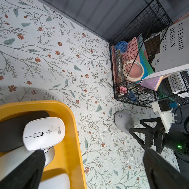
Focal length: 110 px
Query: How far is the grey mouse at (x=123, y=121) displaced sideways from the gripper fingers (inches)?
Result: Right 4.6in.
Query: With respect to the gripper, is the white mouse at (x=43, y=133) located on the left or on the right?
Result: Left.
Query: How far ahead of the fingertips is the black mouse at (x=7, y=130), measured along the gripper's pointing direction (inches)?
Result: About 3.7in.
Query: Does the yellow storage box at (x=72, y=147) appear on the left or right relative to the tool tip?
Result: Left.
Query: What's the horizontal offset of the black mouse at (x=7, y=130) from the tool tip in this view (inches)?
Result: Left 6.6in.
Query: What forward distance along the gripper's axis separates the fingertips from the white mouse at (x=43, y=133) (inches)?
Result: About 3.7in.
